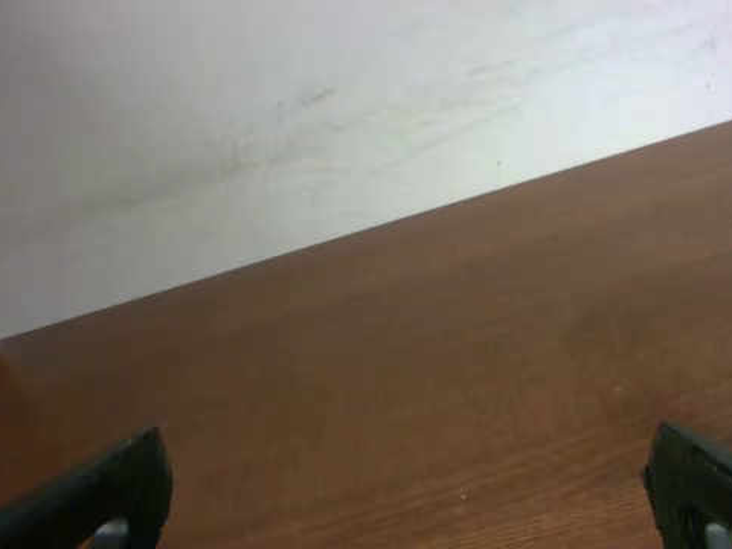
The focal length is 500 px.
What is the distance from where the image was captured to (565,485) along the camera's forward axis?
0.256 m

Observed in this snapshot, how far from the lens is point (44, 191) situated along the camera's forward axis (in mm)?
620

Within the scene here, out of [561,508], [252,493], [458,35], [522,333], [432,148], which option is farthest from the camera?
[432,148]

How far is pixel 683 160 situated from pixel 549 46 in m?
0.196

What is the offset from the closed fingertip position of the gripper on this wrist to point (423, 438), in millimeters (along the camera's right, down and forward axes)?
(29, 72, 222)

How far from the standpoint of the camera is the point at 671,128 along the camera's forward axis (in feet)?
1.865

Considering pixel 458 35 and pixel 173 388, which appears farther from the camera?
pixel 458 35

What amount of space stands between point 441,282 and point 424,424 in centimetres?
17.2

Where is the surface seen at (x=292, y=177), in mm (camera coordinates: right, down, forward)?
(-87, -116, 604)

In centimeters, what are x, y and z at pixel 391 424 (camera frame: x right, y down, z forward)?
(1.8, 10.2, 33.7)

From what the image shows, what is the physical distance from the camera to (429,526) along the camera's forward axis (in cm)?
26.4

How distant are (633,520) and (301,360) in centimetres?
28.3

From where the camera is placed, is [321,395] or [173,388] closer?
[321,395]

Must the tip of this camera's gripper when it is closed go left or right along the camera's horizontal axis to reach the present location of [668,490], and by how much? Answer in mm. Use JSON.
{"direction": "right", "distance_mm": 46}

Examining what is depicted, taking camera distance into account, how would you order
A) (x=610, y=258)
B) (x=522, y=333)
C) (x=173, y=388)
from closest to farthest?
(x=522, y=333), (x=610, y=258), (x=173, y=388)

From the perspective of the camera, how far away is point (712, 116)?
0.561 m

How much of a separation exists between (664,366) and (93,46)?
613 millimetres

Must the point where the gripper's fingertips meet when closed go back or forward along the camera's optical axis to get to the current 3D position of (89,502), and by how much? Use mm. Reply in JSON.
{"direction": "back", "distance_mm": 19}

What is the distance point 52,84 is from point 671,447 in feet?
2.180

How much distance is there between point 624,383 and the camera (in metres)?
0.297

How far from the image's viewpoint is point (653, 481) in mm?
89

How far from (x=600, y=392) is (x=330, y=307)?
0.273 meters

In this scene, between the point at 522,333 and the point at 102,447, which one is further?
the point at 102,447

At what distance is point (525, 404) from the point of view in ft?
1.019

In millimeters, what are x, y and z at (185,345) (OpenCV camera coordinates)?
(-184, 73, 527)

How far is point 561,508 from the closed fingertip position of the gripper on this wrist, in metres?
0.197

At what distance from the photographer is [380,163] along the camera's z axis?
1.950 feet
